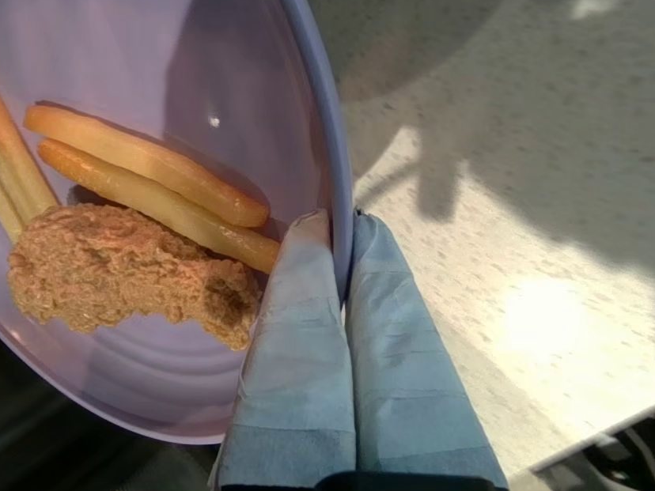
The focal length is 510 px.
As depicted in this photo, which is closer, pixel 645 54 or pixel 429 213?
pixel 645 54

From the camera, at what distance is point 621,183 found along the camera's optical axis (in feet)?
0.70

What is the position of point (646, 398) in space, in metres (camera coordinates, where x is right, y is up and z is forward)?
(0.143, -0.069, 0.236)

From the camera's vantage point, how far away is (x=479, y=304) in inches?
10.25

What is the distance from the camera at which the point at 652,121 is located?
200 mm

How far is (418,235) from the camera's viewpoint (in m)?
0.26

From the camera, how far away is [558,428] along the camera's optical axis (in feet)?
0.86

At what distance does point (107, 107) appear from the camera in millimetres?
174

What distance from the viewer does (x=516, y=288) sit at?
0.817 feet

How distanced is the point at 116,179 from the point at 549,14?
0.17 metres

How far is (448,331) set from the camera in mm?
274

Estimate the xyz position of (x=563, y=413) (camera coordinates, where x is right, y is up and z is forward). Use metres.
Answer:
(0.117, -0.084, 0.259)

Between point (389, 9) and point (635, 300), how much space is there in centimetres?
16.6

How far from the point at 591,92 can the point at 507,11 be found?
0.05 metres

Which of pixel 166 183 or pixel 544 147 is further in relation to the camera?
pixel 544 147

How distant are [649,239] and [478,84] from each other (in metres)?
0.09

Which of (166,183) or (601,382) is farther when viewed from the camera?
(601,382)

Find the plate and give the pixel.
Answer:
(126, 58)
